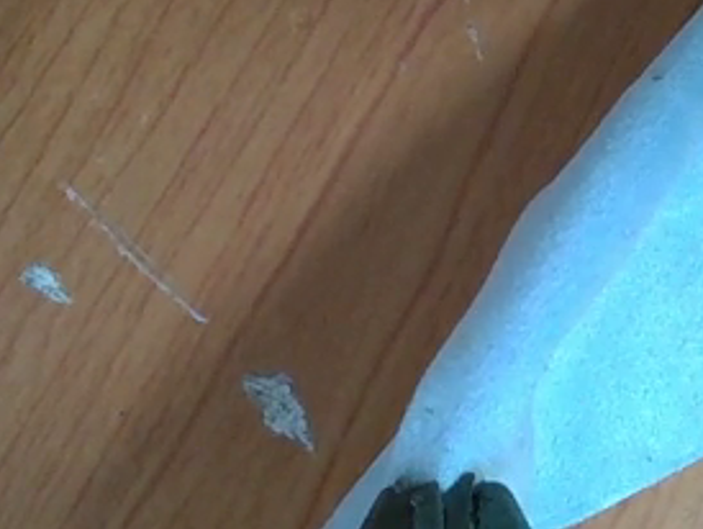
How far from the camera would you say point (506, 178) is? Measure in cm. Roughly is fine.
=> The camera is 15 centimeters from point (506, 178).
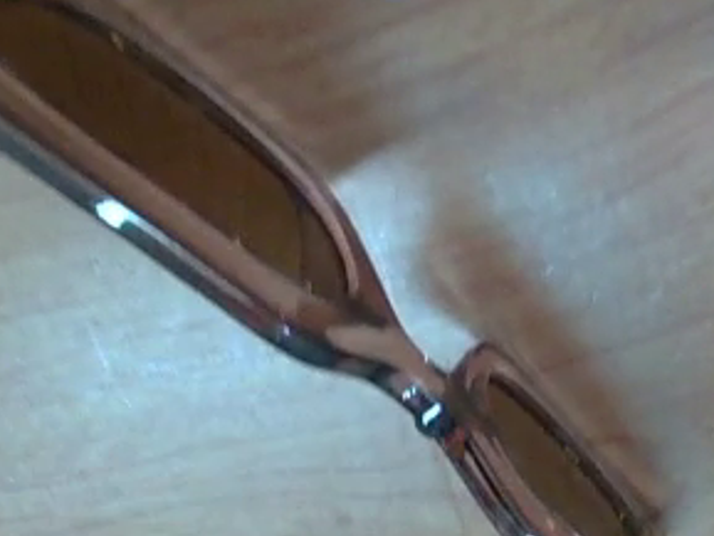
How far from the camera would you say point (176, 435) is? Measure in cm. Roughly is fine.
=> The camera is 16 centimeters from point (176, 435).
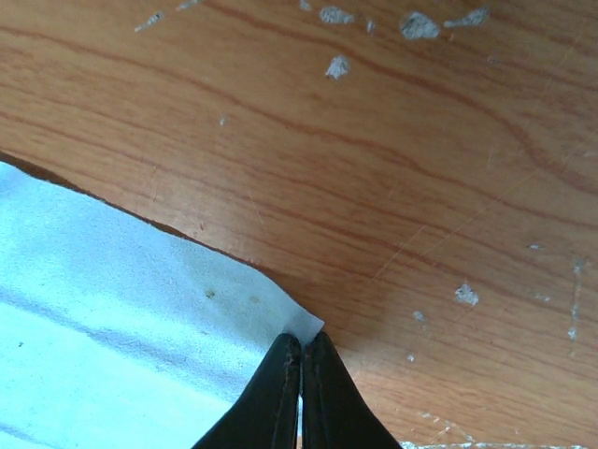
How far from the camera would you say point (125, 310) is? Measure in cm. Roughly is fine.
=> The camera is 10 centimeters from point (125, 310).
